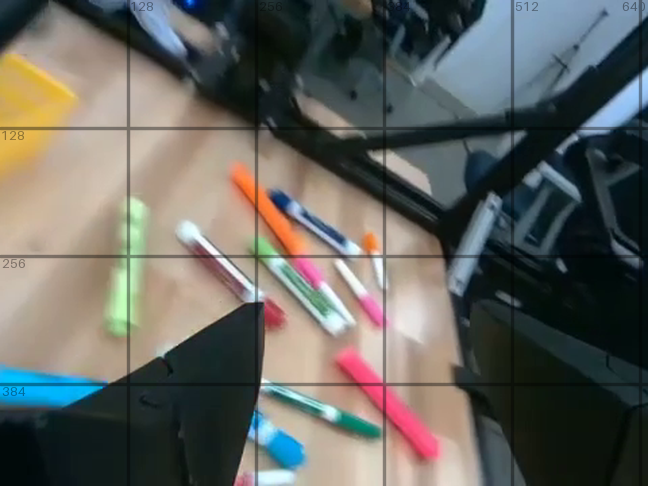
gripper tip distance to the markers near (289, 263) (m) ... 0.34
